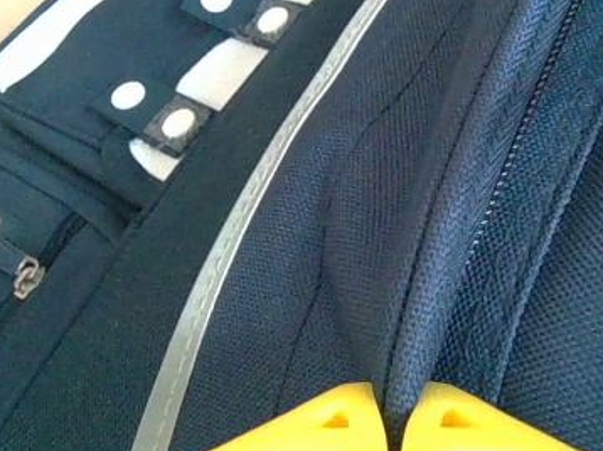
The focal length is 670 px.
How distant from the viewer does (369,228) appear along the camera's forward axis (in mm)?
116

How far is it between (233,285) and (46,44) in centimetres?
23.3

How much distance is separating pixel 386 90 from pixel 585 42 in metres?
0.043

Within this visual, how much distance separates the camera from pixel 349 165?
0.129 m

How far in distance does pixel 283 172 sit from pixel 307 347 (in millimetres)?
40

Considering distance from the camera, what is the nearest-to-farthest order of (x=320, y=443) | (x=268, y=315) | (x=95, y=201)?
(x=320, y=443) < (x=268, y=315) < (x=95, y=201)

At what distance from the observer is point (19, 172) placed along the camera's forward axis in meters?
0.294

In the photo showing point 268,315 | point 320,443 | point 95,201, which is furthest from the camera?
point 95,201

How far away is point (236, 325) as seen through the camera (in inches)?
5.19

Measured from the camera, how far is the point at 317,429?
0.263 feet

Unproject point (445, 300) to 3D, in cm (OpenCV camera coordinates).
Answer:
(1.9, 1.0, 8.7)

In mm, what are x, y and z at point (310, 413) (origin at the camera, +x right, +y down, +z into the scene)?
(1, 23, 84)

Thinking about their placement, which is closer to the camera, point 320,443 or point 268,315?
point 320,443

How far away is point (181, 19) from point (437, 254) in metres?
0.254

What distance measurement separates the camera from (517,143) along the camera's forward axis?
0.095 m

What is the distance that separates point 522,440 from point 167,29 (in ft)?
0.901

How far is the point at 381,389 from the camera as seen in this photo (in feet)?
0.280

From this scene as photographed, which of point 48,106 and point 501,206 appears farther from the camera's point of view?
point 48,106

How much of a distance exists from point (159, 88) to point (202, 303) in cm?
17.0

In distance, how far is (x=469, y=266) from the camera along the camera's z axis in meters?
0.093

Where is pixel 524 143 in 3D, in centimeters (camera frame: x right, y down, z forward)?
(3.3, -1.2, 9.6)

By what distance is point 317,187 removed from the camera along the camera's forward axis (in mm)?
134
